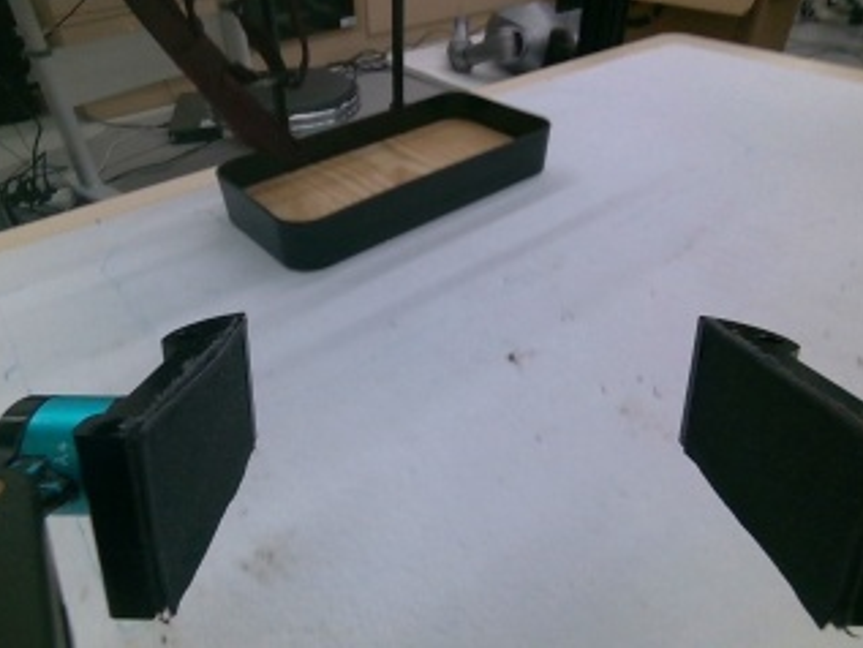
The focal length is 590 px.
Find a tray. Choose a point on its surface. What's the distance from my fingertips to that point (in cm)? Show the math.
Where the fingertips would meet: pixel (461, 360), depth ≈ 11.4 cm
Tray: pixel (396, 167), depth ≈ 38.5 cm
Forward = object depth - fingertip depth = 38.5 - 11.4 = 27.1 cm
Right of the fingertips ≈ -2.0 cm
Down from the fingertips ≈ -10.8 cm
Total distance = √(forward² + right² + down²) = √(27.1² + (-2.0)² + (-10.8)²) = 29.2 cm
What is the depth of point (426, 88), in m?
2.41
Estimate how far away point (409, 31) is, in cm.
293.2
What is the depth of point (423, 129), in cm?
42.9
